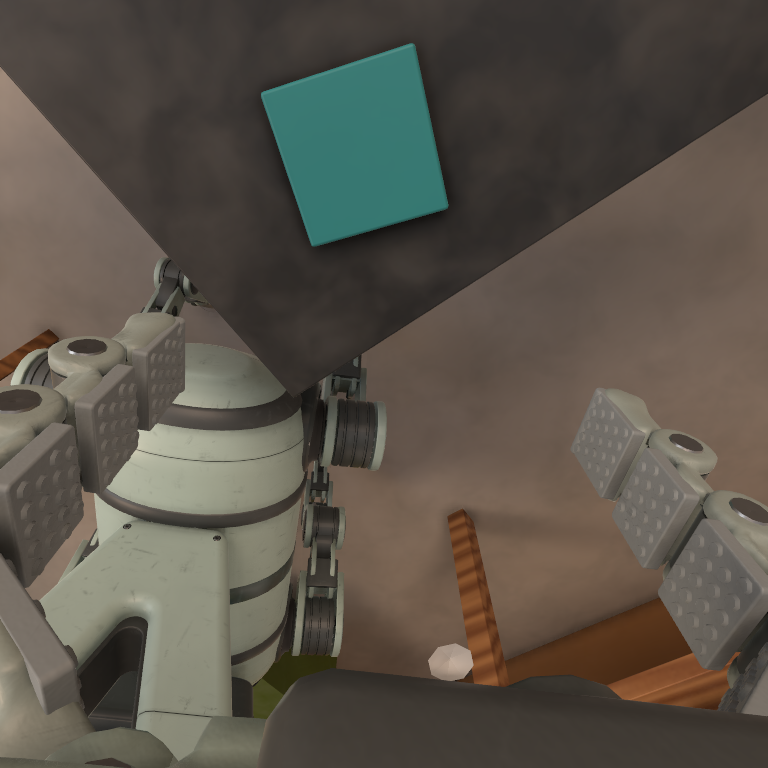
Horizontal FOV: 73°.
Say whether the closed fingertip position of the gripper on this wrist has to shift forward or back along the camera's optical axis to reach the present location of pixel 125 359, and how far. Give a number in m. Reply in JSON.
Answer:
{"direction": "back", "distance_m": 0.033}

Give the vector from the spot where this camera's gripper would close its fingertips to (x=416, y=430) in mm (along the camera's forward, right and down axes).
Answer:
(1133, 79, 115)

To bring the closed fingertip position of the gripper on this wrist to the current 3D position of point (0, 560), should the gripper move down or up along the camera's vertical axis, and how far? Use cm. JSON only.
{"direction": "down", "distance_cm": 2.1}

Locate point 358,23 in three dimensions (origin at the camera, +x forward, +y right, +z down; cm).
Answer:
(27.5, -1.4, -19.2)

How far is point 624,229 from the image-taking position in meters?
1.057

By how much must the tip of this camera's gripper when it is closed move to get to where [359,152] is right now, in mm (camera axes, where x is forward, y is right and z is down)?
(141, -16, -131)

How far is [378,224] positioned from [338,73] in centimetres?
8.0

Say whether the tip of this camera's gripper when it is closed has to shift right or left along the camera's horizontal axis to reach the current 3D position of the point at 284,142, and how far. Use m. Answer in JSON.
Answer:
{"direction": "left", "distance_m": 0.058}

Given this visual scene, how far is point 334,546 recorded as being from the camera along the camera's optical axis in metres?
0.897

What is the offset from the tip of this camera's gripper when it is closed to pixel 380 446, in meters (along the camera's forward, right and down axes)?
(0.492, -0.006, 0.077)

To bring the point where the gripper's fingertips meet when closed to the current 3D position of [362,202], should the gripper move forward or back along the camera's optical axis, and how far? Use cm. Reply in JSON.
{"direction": "forward", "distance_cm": 15.4}

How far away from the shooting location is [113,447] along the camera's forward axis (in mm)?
108

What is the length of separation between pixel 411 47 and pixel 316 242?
11.4 cm

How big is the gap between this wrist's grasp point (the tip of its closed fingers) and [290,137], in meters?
0.202

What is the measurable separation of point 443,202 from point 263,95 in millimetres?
114

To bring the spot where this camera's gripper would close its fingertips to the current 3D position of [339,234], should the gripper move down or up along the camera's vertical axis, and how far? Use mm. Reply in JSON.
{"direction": "up", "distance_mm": 91}

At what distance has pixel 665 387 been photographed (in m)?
1.228

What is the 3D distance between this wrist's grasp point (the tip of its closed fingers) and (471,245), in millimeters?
207

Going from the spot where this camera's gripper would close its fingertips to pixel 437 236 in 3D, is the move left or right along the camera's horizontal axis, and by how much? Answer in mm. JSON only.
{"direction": "right", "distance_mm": 32}

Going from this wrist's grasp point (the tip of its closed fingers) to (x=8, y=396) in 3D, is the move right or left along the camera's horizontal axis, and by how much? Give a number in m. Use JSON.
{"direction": "left", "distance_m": 0.069}
